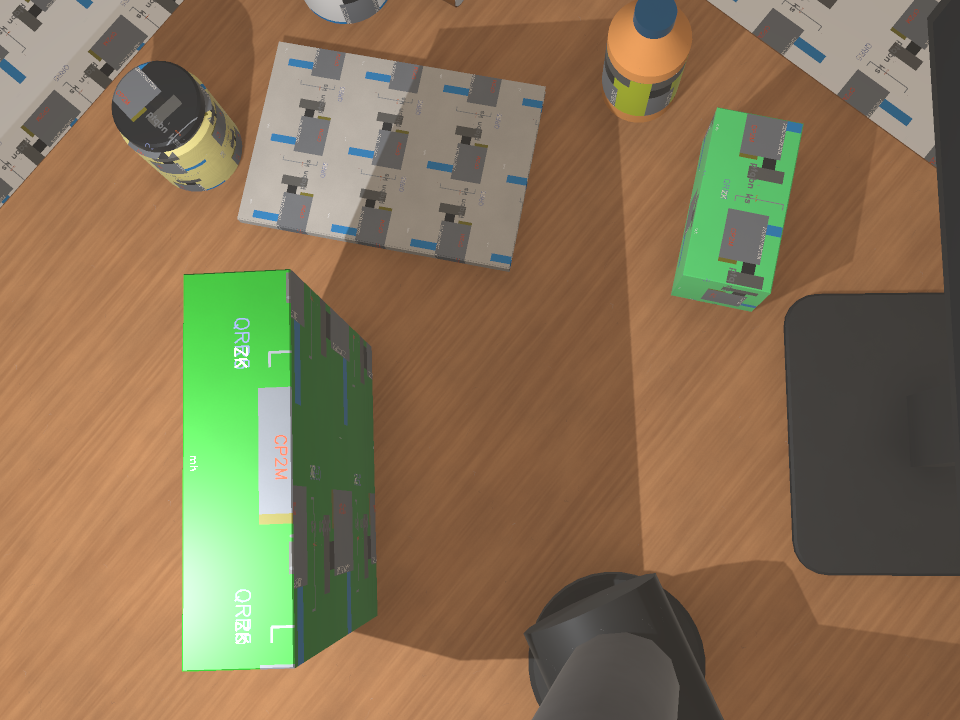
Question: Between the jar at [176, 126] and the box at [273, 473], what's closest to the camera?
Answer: the box

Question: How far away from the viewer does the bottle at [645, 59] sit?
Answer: 779 mm

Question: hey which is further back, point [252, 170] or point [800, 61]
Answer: point [800, 61]

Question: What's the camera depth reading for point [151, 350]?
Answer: 880 mm

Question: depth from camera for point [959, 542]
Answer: 812 mm

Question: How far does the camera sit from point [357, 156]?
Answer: 881 mm

